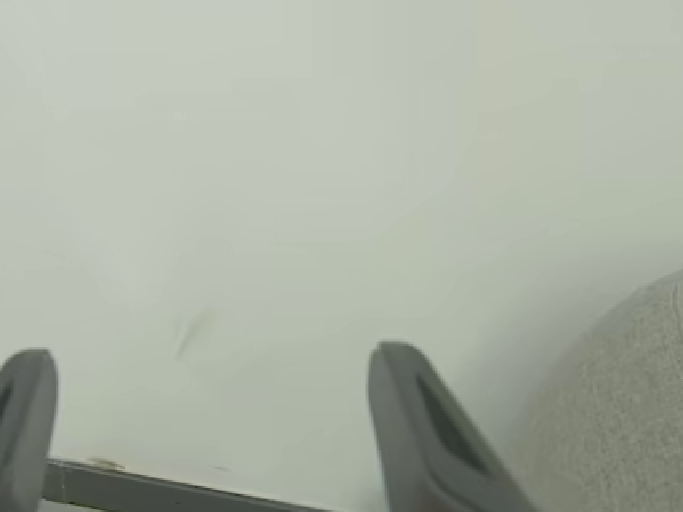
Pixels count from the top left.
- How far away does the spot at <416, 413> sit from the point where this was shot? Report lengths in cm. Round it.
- 9 centimetres
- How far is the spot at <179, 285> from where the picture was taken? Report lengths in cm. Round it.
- 45 centimetres
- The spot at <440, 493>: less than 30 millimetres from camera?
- no
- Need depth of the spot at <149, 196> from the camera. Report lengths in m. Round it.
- 0.42 metres
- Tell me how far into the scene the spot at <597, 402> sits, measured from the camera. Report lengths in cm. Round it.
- 31 centimetres
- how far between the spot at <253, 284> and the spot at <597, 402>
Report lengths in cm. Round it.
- 20 centimetres
